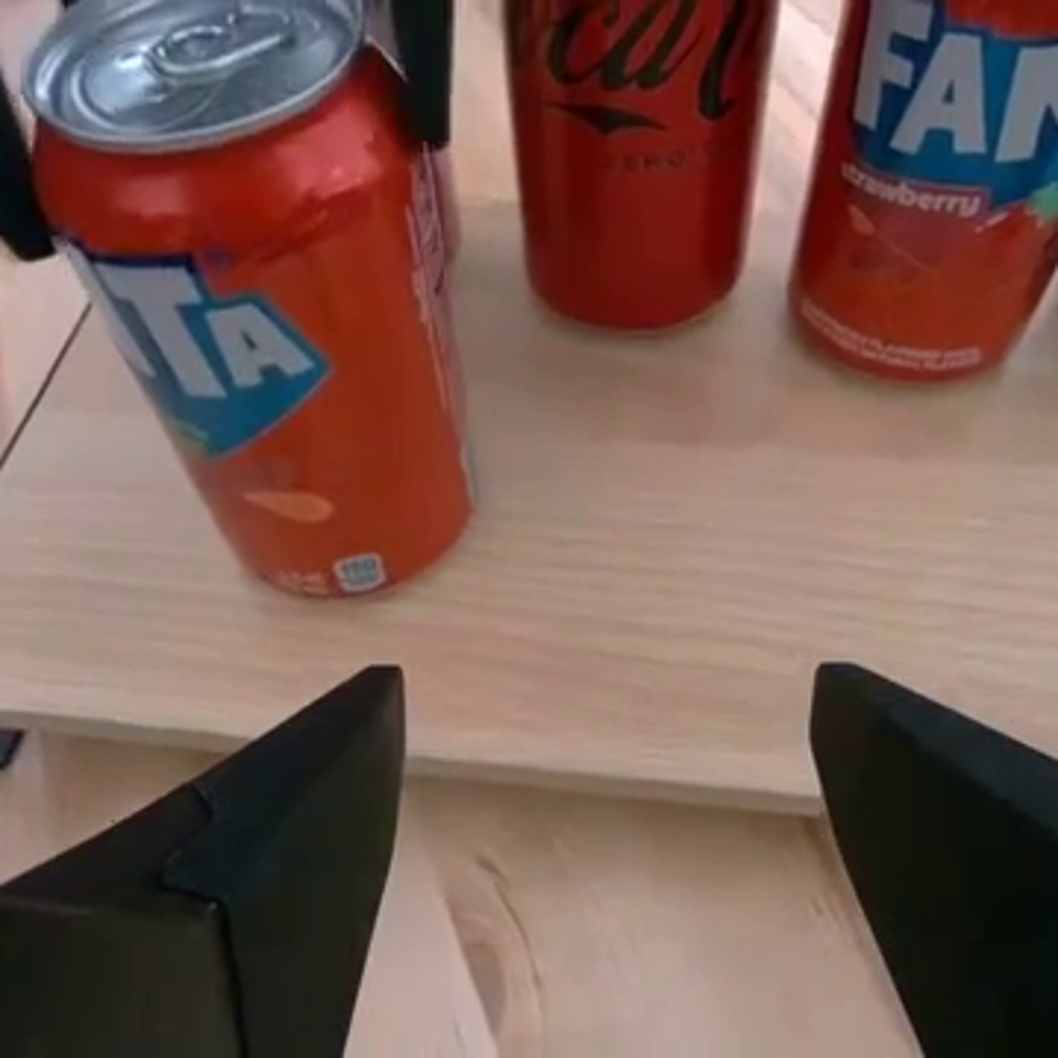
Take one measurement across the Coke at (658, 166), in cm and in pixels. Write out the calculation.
Real span: about 6.0 cm
Opposite edges: (518, 166), (756, 166)
Span in pixels = 756 - 518 = 238 px
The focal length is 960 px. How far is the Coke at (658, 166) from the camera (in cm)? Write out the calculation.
Depth = focal length * real span / span in pixels = 960 * 6.0 / 238 = 24.2 cm
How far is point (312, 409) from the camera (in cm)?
17.5
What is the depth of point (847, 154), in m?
0.218
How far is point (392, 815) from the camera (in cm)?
9.7
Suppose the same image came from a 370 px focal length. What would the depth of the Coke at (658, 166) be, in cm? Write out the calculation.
Depth = focal length * real span / span in pixels = 370 * 6.0 / 238 = 9.3 cm
